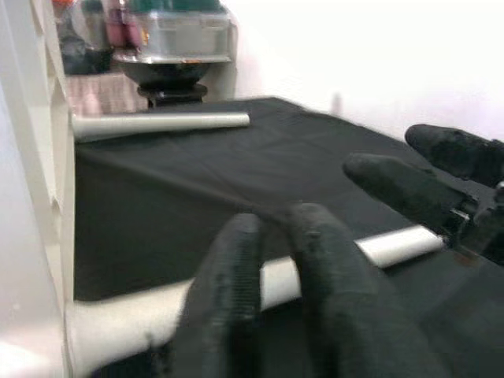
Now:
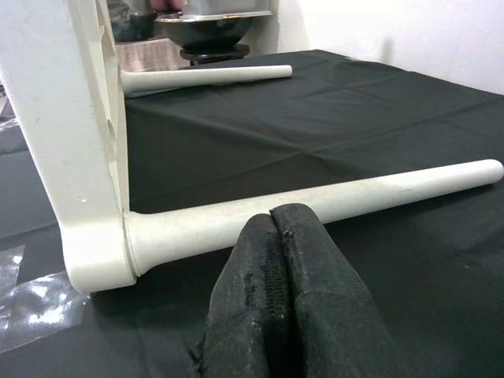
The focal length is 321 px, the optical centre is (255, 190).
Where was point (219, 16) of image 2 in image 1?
[178, 60]
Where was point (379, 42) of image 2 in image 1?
[329, 96]
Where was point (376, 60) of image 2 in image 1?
[327, 111]
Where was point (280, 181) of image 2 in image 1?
hidden
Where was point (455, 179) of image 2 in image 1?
[403, 249]
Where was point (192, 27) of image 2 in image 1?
[151, 68]
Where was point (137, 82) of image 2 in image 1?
[90, 128]
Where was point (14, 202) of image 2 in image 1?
out of view
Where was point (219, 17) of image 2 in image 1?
[178, 61]
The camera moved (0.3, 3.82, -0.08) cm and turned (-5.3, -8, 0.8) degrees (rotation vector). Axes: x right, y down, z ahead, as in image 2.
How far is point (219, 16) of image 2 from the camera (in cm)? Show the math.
In image 1: (178, 60)
Lens distortion: small
Without the rotation = (178, 60) rotated by (5.3, 8, -0.8) degrees = (220, 28)
Parallax in y = 28 - 16 = 12 px
Pixels from centre = 28 - 190 = -162 px
Depth = (focal length * move down - pixels from centre * move ahead) / parallax = (321 * 3.82 - (-162) * (-0.08)) / 12 = (1226.22 - 12.96) / 12 = 1213.26 / 12 = 101.1 cm
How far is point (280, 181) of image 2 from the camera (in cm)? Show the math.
In image 1: hidden, so can't triangulate
Depth by eye ≈ 33.5 cm
